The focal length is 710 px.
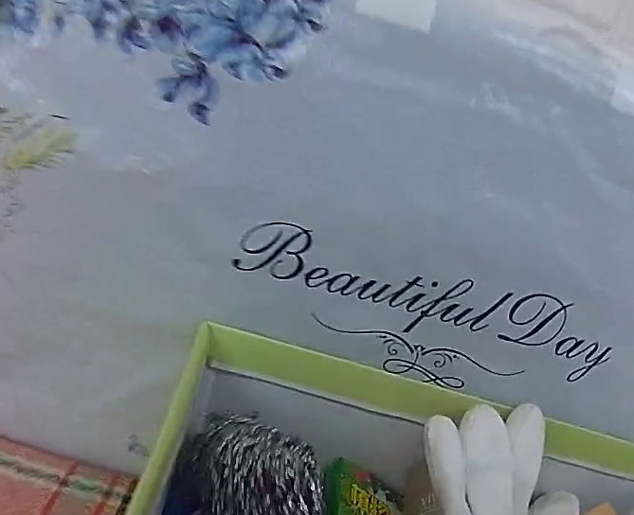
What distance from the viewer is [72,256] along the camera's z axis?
0.293 metres

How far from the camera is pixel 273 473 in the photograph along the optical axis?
25.9cm

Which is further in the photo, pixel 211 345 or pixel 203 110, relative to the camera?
pixel 211 345

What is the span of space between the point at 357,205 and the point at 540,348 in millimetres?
104

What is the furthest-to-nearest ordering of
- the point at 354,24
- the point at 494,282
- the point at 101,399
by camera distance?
1. the point at 101,399
2. the point at 494,282
3. the point at 354,24

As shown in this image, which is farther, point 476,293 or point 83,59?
point 476,293

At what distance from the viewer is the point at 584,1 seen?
10.66 inches

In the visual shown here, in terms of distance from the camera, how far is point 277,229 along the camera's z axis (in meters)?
0.287

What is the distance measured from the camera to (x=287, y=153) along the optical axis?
10.84 inches

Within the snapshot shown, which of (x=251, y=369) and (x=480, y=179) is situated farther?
(x=251, y=369)

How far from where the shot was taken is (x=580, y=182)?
0.901 ft

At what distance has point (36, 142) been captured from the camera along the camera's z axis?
27.3cm

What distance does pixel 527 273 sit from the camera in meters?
0.289

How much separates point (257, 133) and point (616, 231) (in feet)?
0.503

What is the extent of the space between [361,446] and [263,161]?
0.138 meters

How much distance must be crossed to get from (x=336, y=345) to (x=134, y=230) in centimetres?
10.0

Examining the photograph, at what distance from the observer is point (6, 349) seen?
31.4 centimetres

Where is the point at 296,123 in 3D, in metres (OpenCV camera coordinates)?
(-0.008, -0.052, 0.271)

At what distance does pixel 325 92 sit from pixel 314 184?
0.037m

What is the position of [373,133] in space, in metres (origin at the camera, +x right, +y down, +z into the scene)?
(0.022, -0.049, 0.272)

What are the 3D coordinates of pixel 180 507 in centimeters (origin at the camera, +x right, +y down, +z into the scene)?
(-5.4, 9.7, 26.0)

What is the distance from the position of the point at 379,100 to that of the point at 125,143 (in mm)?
101

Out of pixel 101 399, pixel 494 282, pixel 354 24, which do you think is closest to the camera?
pixel 354 24
